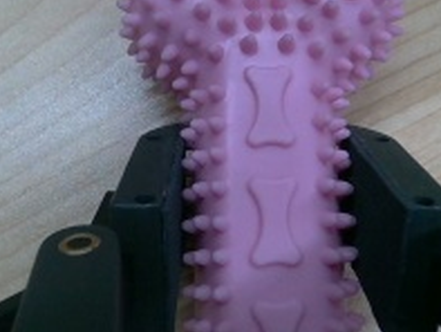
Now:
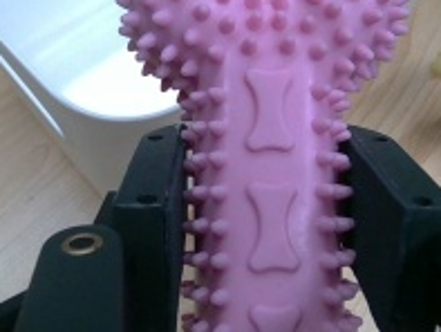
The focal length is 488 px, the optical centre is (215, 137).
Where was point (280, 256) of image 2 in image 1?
moved
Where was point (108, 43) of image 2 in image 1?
out of view
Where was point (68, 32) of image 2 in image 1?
out of view
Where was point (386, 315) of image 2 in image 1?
on the gripper
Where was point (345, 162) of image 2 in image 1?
on the gripper
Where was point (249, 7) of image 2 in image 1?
moved
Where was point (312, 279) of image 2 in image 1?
moved
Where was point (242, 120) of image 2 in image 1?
moved
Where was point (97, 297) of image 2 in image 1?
on the gripper
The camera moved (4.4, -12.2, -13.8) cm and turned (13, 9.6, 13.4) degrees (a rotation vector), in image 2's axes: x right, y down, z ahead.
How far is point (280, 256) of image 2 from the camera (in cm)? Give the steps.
Same point in image 1: it moved, so can't triangulate
Depth by eye ~ 8.1 cm
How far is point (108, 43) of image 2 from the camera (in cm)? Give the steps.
Same point in image 1: out of view, so can't triangulate
Depth by eye ~ 35.3 cm
